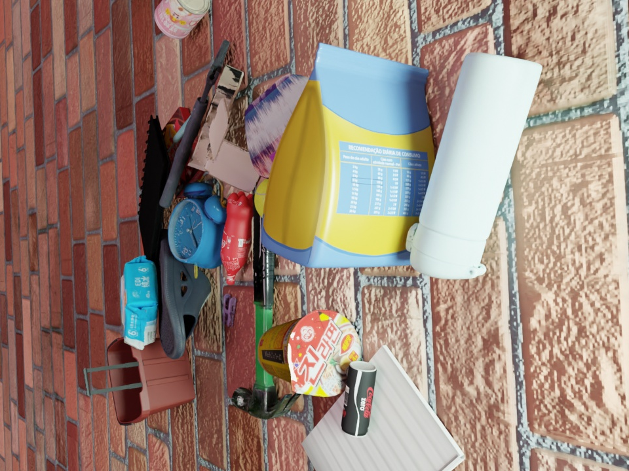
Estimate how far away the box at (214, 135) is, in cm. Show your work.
Edges: (244, 73), (209, 175)
Physical span parallel to the image plane ≈ 15.7 cm
Span in pixels = √((244 − 209)² + (175 − 73)²) = 108 px
Focal length ≈ 600 px
Distance = focal length × physical span ÷ span in pixels = 600 × 15.7 ÷ 108 = 87.2 cm
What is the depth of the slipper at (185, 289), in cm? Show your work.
Edges: (166, 236), (167, 356)
Physical span parallel to the image plane ≈ 20.2 cm
Span in pixels = √((167 − 166)² + (356 − 236)²) = 120 px
Distance = focal length × physical span ÷ span in pixels = 600 × 20.2 ÷ 120 = 101.0 cm
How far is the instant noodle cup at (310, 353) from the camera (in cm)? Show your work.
Edges: (257, 353), (362, 353)
Physical span parallel to the image plane ≈ 13.0 cm
Span in pixels = 362 − 257 = 105 px
Distance = focal length × physical span ÷ span in pixels = 600 × 13.0 ÷ 105 = 74.3 cm
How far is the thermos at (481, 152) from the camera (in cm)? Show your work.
Edges: (501, 55), (439, 278)
Physical span parallel to the image plane ≈ 21.4 cm
Span in pixels = √((501 − 439)² + (278 − 55)²) = 231 px
Distance = focal length × physical span ÷ span in pixels = 600 × 21.4 ÷ 231 = 55.6 cm
